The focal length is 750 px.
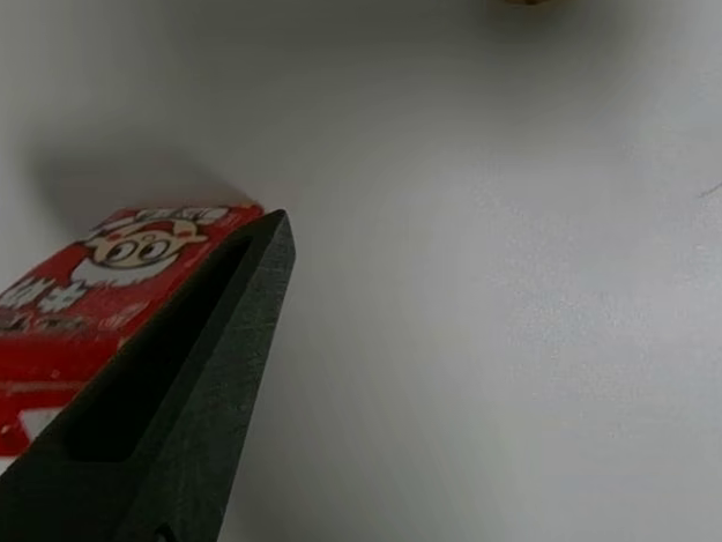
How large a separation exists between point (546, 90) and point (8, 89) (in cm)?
16.0

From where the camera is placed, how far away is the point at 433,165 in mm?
229

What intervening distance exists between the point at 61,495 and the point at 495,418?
0.632ft

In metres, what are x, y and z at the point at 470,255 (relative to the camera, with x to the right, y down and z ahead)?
(0.035, -0.005, 0.237)

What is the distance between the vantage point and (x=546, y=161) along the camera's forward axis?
221mm

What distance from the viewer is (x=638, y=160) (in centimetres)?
21.5

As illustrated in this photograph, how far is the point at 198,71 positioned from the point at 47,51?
0.044 metres

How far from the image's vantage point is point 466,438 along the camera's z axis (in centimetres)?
26.2

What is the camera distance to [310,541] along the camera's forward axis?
0.953 feet

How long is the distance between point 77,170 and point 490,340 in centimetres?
13.9

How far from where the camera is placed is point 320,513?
0.935ft

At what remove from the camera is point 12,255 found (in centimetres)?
26.9

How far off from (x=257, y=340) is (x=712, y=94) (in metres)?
0.157

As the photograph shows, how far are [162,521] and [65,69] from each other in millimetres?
189

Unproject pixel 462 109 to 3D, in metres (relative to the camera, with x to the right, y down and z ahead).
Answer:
(0.030, -0.048, 0.221)

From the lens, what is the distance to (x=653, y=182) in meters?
0.216

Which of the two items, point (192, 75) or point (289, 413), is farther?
point (289, 413)

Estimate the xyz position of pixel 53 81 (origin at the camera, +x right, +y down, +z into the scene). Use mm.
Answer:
(-89, -56, 244)

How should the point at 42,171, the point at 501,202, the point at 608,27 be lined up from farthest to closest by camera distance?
the point at 42,171, the point at 501,202, the point at 608,27

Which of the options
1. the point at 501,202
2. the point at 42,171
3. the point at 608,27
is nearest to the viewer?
the point at 608,27

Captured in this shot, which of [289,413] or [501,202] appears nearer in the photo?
[501,202]

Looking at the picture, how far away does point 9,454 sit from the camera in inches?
7.13

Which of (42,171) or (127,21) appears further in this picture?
(42,171)
